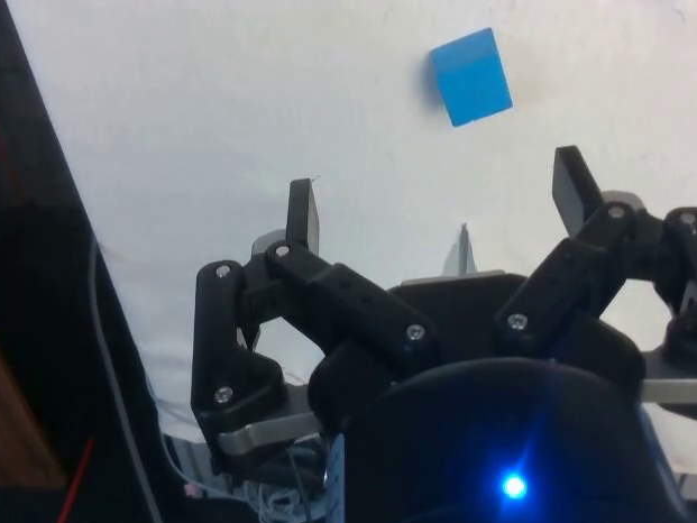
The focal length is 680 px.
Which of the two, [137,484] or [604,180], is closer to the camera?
[604,180]

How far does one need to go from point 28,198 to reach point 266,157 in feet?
3.925

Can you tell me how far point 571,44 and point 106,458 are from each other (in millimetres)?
937

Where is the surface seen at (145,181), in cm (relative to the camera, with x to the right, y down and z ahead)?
(-19.7, -7.8, 66.8)

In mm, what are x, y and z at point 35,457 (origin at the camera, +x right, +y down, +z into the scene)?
(-467, 292, 1024)

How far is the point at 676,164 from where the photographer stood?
0.632 metres

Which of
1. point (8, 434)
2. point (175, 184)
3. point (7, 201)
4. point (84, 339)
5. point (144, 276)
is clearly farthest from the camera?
point (7, 201)

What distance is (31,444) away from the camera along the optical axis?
100.5cm

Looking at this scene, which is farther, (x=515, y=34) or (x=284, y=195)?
(x=284, y=195)

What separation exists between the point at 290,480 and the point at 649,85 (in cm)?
64.9

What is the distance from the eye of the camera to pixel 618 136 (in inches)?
24.27

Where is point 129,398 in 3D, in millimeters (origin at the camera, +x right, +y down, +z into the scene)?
(-292, 184, 913)

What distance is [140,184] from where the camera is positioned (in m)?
0.671

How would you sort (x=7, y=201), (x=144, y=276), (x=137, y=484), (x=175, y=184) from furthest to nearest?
(x=7, y=201), (x=137, y=484), (x=144, y=276), (x=175, y=184)

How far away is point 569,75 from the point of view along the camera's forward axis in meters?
0.582

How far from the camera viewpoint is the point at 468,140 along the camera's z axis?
0.624 metres

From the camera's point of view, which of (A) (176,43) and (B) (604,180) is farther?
(B) (604,180)

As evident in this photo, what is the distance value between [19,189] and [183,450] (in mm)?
958

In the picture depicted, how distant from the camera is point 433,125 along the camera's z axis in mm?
616

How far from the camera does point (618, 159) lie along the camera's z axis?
631 millimetres

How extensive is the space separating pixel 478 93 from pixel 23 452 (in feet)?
2.834

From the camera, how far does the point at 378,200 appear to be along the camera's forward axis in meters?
0.670

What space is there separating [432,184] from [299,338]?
25.6cm
